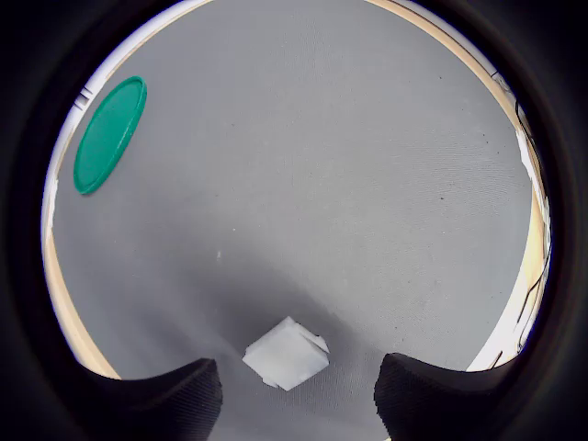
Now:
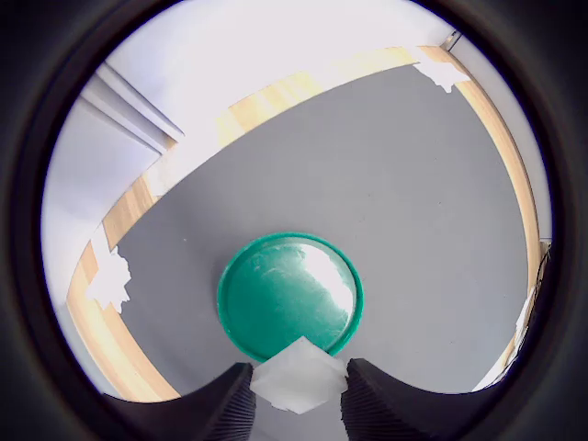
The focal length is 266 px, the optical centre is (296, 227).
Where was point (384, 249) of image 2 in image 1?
[169, 58]
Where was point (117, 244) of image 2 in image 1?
[57, 175]
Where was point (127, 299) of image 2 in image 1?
[54, 209]
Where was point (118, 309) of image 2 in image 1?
[51, 225]
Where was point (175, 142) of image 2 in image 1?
[88, 100]
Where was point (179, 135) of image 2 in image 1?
[90, 94]
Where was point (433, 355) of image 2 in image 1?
[278, 125]
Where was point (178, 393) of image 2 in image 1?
[68, 294]
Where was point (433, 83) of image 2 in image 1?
out of view
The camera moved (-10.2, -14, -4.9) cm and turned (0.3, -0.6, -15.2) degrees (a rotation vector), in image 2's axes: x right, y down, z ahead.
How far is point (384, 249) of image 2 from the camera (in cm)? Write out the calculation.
Same point in image 1: (169, 58)
Lens distortion: too large to triangulate
Estimated depth: about 15.0 cm
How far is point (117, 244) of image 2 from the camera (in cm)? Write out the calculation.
Same point in image 1: (57, 175)
Lens distortion: too large to triangulate
Estimated depth: about 15.0 cm
